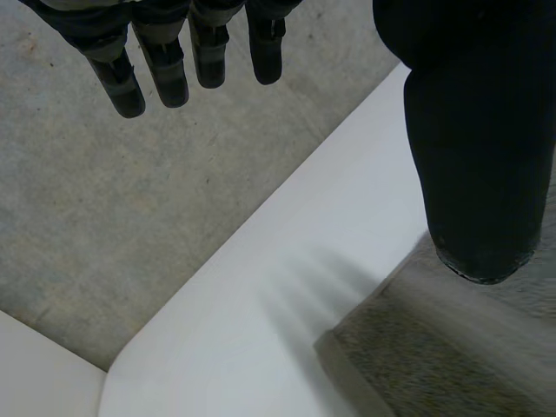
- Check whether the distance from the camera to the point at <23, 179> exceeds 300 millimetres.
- yes
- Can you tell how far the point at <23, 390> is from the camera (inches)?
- about 17.0 inches
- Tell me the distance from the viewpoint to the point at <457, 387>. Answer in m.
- about 0.186 metres
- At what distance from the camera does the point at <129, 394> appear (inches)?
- about 18.0 inches
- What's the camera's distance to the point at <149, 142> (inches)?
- about 21.5 inches
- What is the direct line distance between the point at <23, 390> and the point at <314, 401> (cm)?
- about 40.9 centimetres
